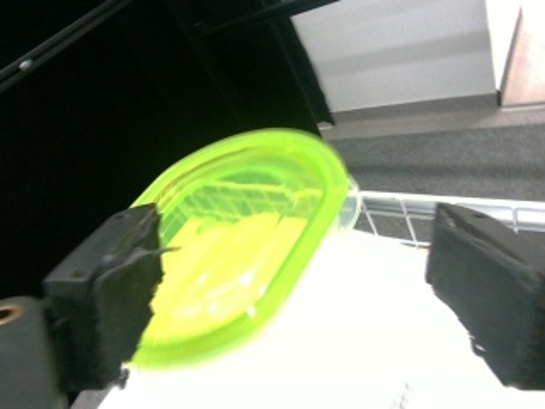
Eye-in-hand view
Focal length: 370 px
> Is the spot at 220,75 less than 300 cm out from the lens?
Yes.
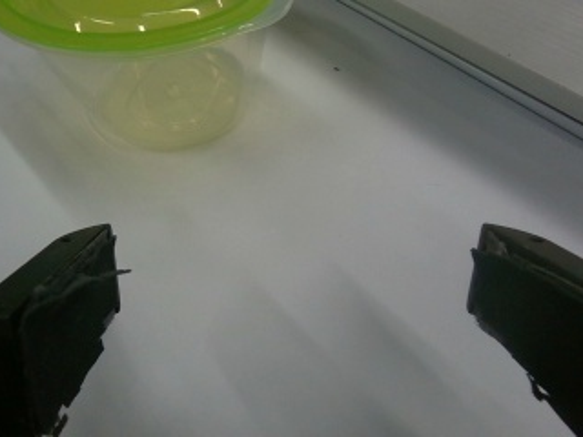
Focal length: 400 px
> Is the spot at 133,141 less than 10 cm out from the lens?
No.
